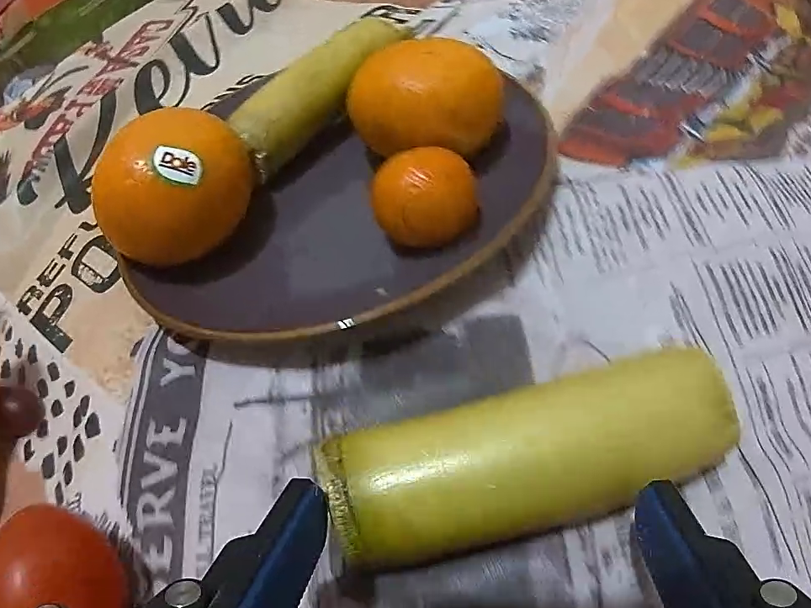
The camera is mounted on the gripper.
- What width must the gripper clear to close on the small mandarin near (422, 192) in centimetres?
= 3.7
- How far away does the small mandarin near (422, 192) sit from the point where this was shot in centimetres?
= 16.5
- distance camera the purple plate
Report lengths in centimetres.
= 18.7
